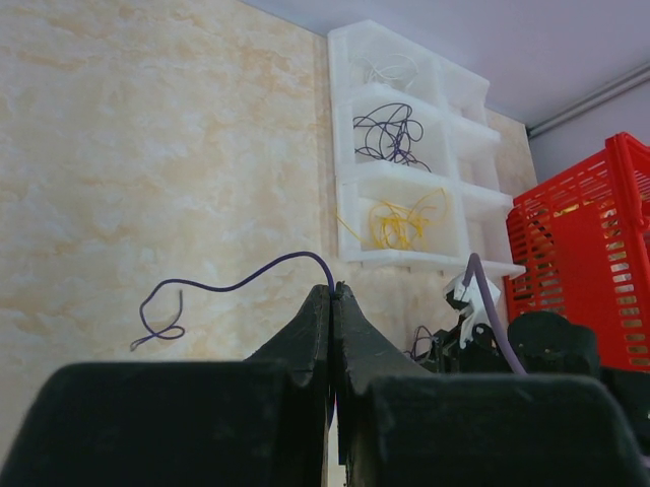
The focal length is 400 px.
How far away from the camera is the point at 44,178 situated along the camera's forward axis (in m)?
0.375

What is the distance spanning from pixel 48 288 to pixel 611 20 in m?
0.899

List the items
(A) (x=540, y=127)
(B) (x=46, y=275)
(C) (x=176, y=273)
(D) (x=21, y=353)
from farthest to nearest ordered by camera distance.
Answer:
(A) (x=540, y=127)
(C) (x=176, y=273)
(B) (x=46, y=275)
(D) (x=21, y=353)

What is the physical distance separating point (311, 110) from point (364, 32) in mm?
149

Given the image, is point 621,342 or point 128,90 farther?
point 621,342

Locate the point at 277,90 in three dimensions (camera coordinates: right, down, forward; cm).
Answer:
(-7.4, -21.6, 55.6)

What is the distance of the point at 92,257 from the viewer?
380mm

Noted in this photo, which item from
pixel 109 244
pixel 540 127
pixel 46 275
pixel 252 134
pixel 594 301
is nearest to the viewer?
pixel 46 275

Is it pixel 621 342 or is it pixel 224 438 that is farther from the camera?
pixel 621 342

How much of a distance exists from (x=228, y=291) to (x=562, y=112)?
0.887 meters

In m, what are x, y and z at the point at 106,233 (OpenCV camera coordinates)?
(-0.223, -0.010, 0.392)

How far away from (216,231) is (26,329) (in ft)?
0.644

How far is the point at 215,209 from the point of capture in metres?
0.461

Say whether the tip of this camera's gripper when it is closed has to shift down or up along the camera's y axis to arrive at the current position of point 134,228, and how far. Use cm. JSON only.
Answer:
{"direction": "up", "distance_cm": 3.5}

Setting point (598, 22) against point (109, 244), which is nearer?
point (109, 244)

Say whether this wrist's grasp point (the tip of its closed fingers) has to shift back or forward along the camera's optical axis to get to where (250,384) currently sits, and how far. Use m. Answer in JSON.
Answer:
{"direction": "back", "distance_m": 0.116}

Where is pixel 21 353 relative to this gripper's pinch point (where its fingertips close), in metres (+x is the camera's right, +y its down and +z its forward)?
(-0.263, 0.074, 0.184)

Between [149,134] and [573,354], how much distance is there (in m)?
0.475

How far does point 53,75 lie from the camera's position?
0.403m

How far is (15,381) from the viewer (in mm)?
326

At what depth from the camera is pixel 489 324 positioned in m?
0.424

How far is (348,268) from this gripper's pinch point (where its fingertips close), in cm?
39.5

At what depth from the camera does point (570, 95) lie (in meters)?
0.866

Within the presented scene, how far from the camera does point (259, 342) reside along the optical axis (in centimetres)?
44.8

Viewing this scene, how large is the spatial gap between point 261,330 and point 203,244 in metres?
0.117

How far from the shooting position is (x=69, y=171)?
1.273 ft

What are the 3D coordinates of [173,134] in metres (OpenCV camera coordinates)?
(-0.182, -0.127, 0.456)
